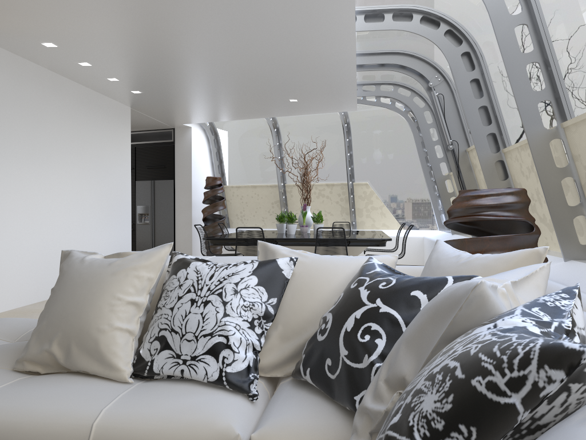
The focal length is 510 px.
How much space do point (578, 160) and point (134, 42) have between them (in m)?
4.38

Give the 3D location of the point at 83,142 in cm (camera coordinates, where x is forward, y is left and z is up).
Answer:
(724, 298, 111)

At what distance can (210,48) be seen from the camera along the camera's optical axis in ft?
18.4

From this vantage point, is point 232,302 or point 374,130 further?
point 374,130

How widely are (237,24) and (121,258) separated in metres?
3.51

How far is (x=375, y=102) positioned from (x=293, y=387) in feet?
26.5

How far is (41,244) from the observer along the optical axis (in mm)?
6273

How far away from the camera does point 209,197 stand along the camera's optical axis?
10.1 metres

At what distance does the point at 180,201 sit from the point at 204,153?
120 cm

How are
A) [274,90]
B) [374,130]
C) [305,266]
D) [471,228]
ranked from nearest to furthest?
[305,266]
[471,228]
[274,90]
[374,130]

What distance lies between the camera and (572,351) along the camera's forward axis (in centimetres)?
59

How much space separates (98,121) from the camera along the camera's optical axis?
765cm

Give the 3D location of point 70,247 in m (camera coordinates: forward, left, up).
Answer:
(6.89, 3.03, -0.37)

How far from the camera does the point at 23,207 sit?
234 inches

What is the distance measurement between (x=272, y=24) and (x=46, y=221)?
3.76m

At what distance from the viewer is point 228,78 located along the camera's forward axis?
22.4ft

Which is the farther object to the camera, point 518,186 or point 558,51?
point 518,186

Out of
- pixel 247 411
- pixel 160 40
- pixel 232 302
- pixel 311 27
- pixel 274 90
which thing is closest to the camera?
pixel 247 411

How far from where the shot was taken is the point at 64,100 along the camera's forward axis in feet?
22.2

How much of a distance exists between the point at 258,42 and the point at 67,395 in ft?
14.8

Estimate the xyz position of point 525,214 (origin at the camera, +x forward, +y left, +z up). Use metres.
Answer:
(3.04, -1.39, 0.03)

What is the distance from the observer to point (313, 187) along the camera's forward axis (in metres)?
11.0

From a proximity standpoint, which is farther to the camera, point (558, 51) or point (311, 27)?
point (311, 27)
